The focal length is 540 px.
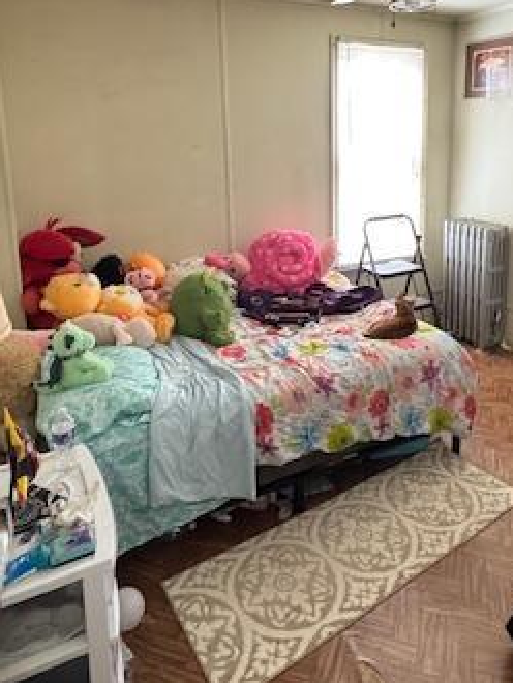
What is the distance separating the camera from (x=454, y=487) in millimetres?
2583

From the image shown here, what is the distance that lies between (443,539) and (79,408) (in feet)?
4.93

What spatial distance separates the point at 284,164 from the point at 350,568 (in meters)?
2.41

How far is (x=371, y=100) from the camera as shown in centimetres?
363

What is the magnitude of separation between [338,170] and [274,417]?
83.8 inches

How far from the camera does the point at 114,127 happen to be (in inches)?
118

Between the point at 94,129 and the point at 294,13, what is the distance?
152 cm

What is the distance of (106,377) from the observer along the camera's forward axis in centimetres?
227

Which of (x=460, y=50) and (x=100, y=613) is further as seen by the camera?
(x=460, y=50)

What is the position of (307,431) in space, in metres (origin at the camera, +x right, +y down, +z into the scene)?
(0.22, 0.34, 2.36)

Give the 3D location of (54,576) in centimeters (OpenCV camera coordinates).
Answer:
(-45, 51, 142)

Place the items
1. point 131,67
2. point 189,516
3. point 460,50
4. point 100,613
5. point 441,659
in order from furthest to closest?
1. point 460,50
2. point 131,67
3. point 189,516
4. point 441,659
5. point 100,613

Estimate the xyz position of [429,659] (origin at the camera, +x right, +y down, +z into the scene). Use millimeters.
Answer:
(549, 950, 1901)

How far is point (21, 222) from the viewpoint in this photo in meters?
2.98

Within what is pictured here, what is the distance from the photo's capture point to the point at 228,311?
9.11ft

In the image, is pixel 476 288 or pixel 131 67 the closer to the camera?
pixel 131 67

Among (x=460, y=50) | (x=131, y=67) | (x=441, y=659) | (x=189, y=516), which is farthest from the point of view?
(x=460, y=50)

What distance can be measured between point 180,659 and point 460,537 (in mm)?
1126

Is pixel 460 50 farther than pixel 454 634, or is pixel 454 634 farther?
pixel 460 50

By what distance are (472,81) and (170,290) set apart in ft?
8.89

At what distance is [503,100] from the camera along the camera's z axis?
344 cm

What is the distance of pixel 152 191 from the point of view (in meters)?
3.21

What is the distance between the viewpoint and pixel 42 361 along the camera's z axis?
7.32ft
